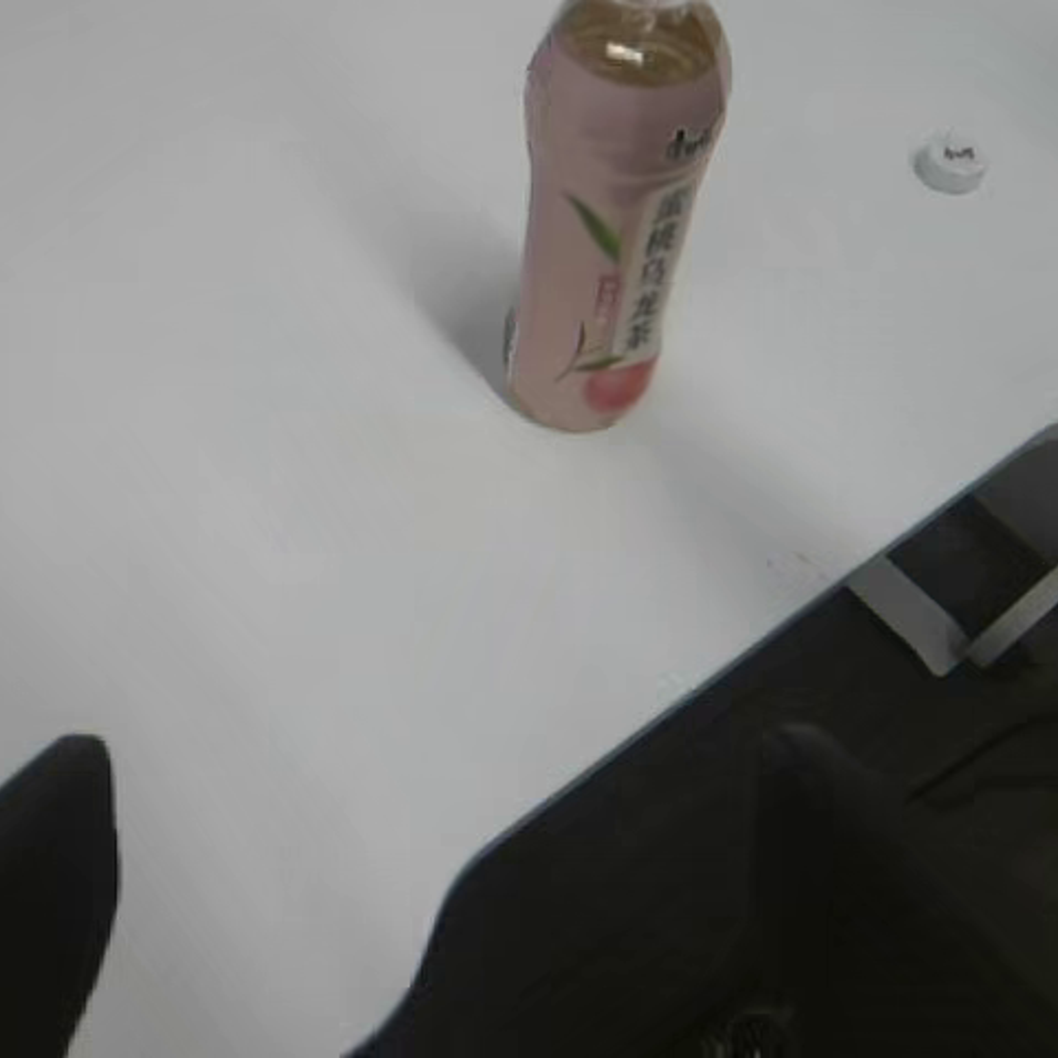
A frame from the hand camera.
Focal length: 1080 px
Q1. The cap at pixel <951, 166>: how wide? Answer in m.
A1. Maybe 0.030 meters.

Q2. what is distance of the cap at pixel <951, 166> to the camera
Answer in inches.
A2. Close to 18.7 inches.

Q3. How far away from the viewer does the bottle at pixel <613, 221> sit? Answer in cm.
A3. Around 32.5 centimeters.

